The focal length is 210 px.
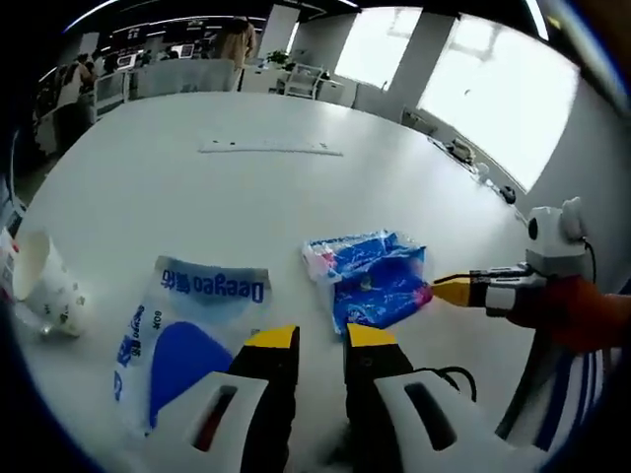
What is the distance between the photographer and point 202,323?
124 millimetres

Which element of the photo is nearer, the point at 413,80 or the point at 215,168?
the point at 215,168

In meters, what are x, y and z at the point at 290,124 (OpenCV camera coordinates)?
(-0.081, -0.283, 0.479)

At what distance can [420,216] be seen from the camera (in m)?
0.346

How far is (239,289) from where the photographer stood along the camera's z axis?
0.143 meters

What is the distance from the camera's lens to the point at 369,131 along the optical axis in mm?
664

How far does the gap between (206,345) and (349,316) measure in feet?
0.386

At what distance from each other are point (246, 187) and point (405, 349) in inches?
10.42

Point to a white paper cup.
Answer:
[44,286]

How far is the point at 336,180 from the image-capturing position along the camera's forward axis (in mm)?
336

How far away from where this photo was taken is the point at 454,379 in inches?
5.80

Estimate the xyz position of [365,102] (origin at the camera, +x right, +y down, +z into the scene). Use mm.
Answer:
(705, -2137, 2842)

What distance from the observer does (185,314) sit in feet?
0.405

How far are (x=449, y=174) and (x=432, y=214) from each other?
437 millimetres

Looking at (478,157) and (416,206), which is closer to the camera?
(416,206)

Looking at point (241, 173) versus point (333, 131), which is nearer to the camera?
point (241, 173)

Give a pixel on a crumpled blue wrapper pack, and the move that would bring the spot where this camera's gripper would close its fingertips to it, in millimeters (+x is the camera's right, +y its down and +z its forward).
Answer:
[370, 276], offset (49, -10, 71)

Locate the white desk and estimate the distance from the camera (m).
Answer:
[246, 187], 0.258 m

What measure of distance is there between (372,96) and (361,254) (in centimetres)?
342.8

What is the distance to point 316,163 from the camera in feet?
1.187
